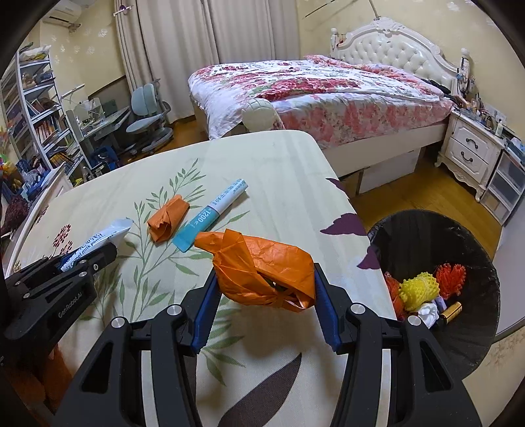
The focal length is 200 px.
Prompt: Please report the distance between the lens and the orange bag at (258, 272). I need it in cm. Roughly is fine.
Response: 10 centimeters

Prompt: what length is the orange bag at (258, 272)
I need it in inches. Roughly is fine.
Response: 2 inches

